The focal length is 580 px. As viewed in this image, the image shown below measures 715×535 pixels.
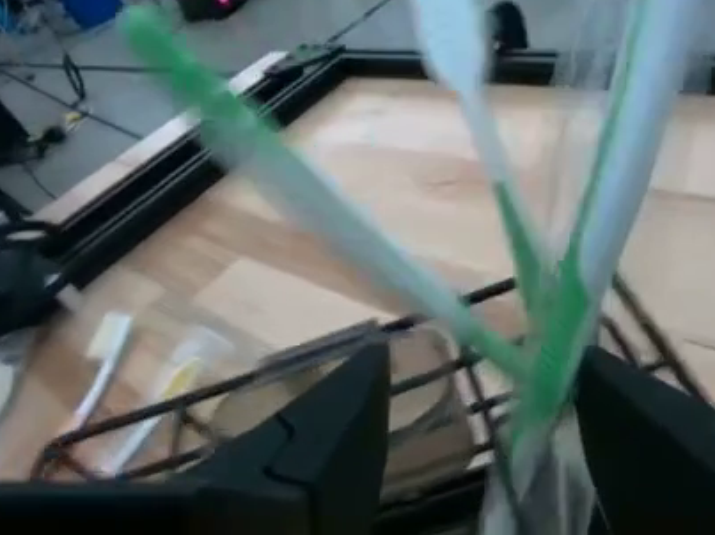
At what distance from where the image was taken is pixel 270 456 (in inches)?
2.61

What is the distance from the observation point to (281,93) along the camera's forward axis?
0.534 metres

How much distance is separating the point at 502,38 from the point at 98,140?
10.855 ft

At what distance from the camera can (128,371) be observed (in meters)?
0.341

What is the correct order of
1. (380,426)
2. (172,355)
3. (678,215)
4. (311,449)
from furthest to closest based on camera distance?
(172,355) > (678,215) > (380,426) > (311,449)

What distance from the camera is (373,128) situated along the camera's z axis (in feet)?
1.490

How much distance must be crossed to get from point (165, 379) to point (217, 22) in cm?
461.7

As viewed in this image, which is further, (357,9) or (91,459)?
(357,9)

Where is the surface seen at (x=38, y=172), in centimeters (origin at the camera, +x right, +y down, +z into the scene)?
(-167.1, -50.2, 326.2)

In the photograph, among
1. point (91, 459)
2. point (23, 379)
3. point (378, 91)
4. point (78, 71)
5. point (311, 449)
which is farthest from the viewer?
point (78, 71)

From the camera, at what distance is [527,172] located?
338 mm

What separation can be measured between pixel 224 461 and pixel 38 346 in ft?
1.244

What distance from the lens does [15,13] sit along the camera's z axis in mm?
5202

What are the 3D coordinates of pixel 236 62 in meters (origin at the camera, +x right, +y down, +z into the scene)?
(-0.713, -1.234, 3.581)

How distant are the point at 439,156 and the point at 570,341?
1.003ft

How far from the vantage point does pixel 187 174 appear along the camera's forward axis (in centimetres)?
46.9

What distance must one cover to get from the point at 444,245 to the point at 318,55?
0.314 metres

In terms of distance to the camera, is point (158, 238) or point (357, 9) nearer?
point (158, 238)

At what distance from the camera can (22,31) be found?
5239 millimetres

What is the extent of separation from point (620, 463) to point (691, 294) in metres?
0.188

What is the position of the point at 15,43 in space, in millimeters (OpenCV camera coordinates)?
(-2830, -1875, 5171)

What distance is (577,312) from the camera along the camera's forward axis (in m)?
0.096

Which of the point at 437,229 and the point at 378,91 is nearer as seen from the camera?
the point at 437,229
